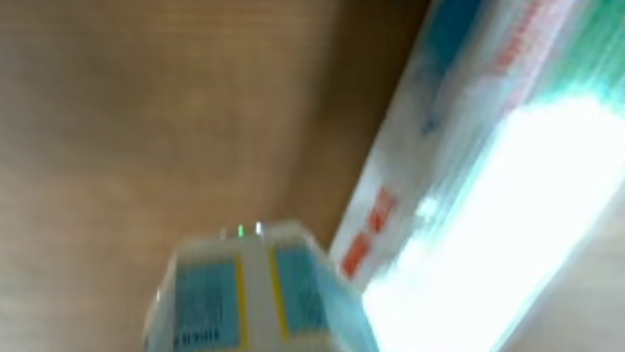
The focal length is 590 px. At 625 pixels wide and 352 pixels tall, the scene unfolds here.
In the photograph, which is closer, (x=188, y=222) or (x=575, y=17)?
(x=575, y=17)

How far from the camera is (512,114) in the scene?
0.117m

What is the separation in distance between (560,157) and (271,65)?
0.215 feet

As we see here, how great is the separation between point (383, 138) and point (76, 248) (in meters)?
0.088

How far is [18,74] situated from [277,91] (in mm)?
57

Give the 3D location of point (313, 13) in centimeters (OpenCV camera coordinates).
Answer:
(0.0, -3.5, 12.9)

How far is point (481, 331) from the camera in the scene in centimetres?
16.3

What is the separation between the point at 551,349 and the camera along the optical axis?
8.81 inches

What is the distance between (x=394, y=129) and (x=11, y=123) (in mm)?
89

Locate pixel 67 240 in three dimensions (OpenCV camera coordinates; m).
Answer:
(-0.067, 0.018, 0.155)

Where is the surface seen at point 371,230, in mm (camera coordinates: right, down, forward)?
(14, 13, 144)

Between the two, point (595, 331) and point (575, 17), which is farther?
point (595, 331)

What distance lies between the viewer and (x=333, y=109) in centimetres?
14.4

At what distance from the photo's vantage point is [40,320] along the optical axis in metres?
0.171

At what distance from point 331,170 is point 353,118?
16 millimetres

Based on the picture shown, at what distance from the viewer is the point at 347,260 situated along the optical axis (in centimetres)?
15.4

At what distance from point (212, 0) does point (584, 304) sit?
0.545 ft

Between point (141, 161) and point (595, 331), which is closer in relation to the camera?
point (141, 161)

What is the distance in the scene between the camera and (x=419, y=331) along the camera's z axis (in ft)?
0.520

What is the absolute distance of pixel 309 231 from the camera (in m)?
0.167

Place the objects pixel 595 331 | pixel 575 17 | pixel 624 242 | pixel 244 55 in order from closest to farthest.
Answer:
pixel 575 17 → pixel 244 55 → pixel 624 242 → pixel 595 331

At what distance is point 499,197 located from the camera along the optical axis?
5.15 inches

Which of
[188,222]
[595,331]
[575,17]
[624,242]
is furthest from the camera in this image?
[595,331]
